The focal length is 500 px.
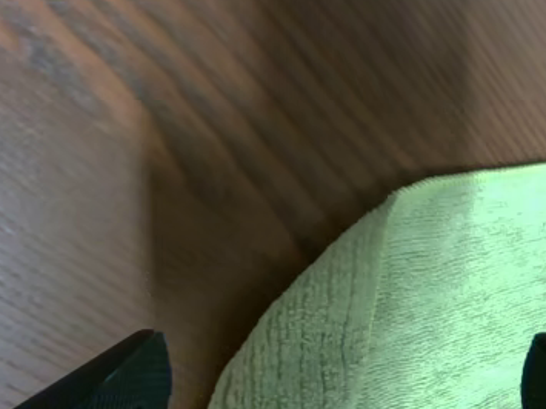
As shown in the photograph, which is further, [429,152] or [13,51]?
[429,152]

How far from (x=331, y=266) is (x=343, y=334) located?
0.083 ft

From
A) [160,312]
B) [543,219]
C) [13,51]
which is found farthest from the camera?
[543,219]

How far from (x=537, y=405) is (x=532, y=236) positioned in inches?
7.04

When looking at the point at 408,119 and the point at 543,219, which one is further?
the point at 543,219

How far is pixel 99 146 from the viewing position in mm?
167

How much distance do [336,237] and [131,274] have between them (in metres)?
0.077

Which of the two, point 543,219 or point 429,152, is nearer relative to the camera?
point 429,152

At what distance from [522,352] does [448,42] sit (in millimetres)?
159

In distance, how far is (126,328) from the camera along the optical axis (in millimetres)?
176

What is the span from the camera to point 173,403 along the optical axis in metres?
0.184

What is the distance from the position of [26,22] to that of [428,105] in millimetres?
151

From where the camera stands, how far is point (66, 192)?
0.165 meters

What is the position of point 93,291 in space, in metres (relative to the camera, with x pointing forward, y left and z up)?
(0.171, 0.057, -0.028)

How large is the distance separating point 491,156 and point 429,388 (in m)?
0.112

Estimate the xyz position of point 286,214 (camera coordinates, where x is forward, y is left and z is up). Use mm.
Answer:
(192, -6, -4)

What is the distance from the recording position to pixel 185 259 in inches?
7.10

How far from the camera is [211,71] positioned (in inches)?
6.96

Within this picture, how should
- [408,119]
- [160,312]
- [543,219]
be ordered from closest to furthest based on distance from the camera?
[160,312] → [408,119] → [543,219]

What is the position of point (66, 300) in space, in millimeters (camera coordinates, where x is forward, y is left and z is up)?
(169, 64, -30)

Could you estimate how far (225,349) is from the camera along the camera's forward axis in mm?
189

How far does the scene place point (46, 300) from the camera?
16.7cm

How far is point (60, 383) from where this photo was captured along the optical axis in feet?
0.252
